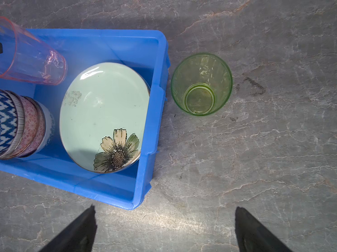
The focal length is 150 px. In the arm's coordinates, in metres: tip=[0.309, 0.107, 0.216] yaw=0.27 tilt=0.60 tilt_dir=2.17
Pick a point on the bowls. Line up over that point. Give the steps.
Bowls: at (5, 122)
Going straight down, the gripper lands at: (187, 169)
Gap right in the picture: about -0.266 m
Gap up in the picture: about 0.077 m
Picture right, in the arm's axes = (cos(yaw), sin(yaw)) = (cos(0.27), sin(0.27)) = (0.964, 0.267)
Picture up, in the arm's axes = (-sin(yaw), cos(yaw)) = (-0.267, 0.964)
Move = gap right * picture right + gap up * picture up = -0.266 * (0.964, 0.267) + 0.077 * (-0.267, 0.964) = (-0.277, 0.003) m
Goal = tip + move = (0.309, 0.107) + (-0.277, 0.003) = (0.032, 0.110) m
Distance to move = sqrt((-0.277)^2 + 0.003^2) = 0.277 m
Already lined up (within 0.02 m)? 0.277 >= 0.02, so no
